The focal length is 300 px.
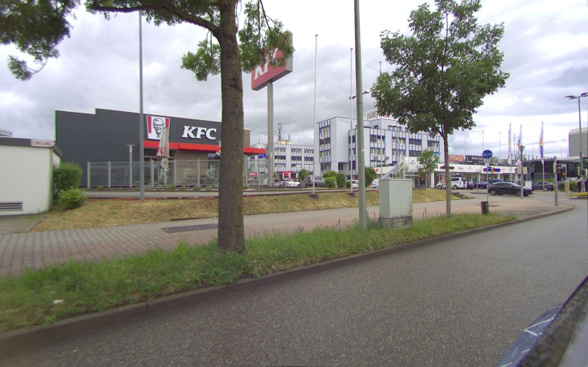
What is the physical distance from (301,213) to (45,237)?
8108mm

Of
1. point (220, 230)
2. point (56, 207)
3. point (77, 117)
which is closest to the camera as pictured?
point (220, 230)

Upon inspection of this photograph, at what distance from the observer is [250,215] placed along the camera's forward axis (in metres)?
11.6

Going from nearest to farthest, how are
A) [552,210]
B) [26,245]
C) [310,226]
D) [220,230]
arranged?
[26,245] → [220,230] → [310,226] → [552,210]

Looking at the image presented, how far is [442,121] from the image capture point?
1045cm

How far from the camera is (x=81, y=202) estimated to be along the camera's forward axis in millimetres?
11770

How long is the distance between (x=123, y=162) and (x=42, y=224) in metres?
14.8

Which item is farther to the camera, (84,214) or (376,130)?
(376,130)

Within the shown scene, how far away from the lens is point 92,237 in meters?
7.33

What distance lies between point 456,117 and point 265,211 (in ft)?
24.6

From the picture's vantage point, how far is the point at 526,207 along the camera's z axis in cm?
1639

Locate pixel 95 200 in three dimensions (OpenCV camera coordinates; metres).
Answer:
(-8.06, 0.81, 12.61)

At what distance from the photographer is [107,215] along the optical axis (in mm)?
9946

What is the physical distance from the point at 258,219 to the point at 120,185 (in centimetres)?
1381

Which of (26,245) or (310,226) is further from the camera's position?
(310,226)

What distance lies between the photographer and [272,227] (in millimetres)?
8981

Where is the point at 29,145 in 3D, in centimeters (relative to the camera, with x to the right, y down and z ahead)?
(-964, -122, 1126)

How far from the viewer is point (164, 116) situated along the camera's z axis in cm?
2444

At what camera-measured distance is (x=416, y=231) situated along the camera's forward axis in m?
7.59

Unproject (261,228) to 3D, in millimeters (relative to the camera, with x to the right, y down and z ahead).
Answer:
(-840, 1358, 8784)

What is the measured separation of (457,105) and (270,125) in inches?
722

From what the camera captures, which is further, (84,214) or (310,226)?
(84,214)

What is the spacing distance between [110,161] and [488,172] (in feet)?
238
